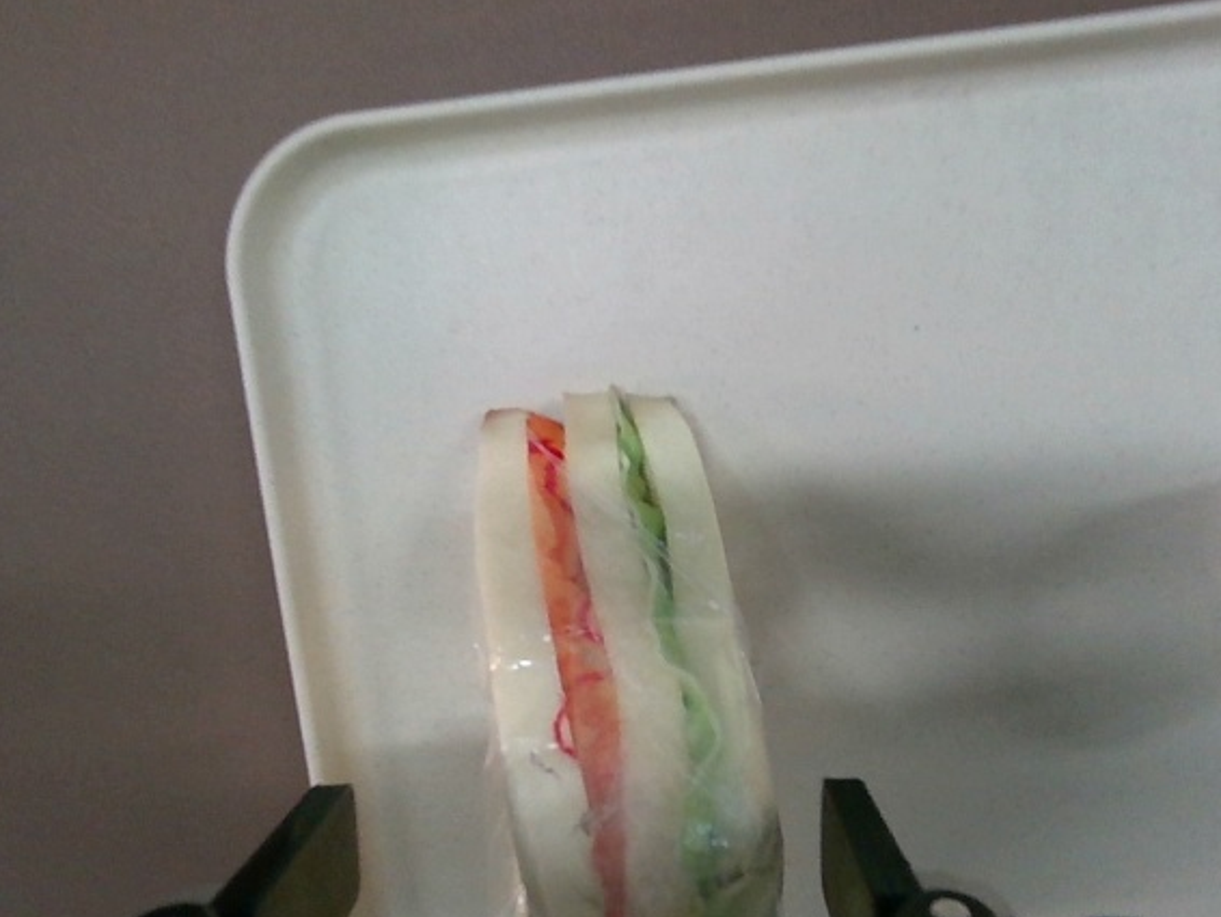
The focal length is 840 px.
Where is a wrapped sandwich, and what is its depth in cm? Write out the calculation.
Location: (628, 697)
Edges: (491, 700), (756, 690)
Size in pixels = sqrt((756 - 491)^2 + (700 - 690)^2) = 265 px
Actual size ≈ 4.8 cm
Depth = focal length * actual size / size in pixels = 840 * 4.8 / 265 = 15.2 cm
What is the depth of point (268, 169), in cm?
18.7
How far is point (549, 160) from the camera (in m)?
0.195
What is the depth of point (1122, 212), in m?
0.188
